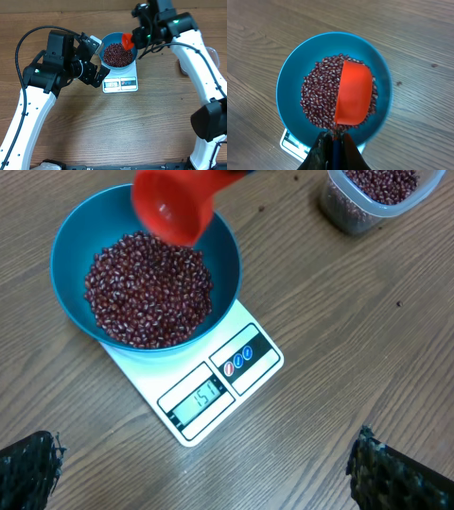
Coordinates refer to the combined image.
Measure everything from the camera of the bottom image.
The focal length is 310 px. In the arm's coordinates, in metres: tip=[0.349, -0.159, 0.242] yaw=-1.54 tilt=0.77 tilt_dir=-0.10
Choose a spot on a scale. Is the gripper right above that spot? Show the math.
Scale: pixel (206, 392)
Going straight down, the gripper lands at: (176, 442)
Error right in the picture ≈ 0.030 m
Error up in the picture ≈ 0.051 m
Picture right, in the arm's axes = (cos(yaw), sin(yaw)) = (cos(-1.54), sin(-1.54)) = (0.031, -1.000)
Picture up, in the arm's axes = (-sin(yaw), cos(yaw)) = (1.000, 0.031)
Move = error right * picture right + error up * picture up = 0.030 * (0.031, -1.000) + 0.051 * (1.000, 0.031) = (0.052, -0.028) m
Target = tip + move = (0.349, -0.159) + (0.052, -0.028) = (0.401, -0.187) m
Length of the move = sqrt(0.052^2 + (-0.028)^2) = 0.059 m
Lined up (within 0.02 m)? 0.059 >= 0.02, so no
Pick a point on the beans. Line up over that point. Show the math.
Beans: pixel (144, 293)
Going straight down, the gripper lands at: (176, 442)
Error right in the picture ≈ -0.041 m
Error up in the picture ≈ 0.143 m
Picture right, in the arm's axes = (cos(yaw), sin(yaw)) = (cos(-1.54), sin(-1.54)) = (0.031, -1.000)
Picture up, in the arm's axes = (-sin(yaw), cos(yaw)) = (1.000, 0.031)
Move = error right * picture right + error up * picture up = -0.041 * (0.031, -1.000) + 0.143 * (1.000, 0.031) = (0.142, 0.045) m
Target = tip + move = (0.349, -0.159) + (0.142, 0.045) = (0.491, -0.114) m
Length of the move = sqrt(0.142^2 + 0.045^2) = 0.149 m
Already lined up (within 0.02 m)? 0.149 >= 0.02, so no
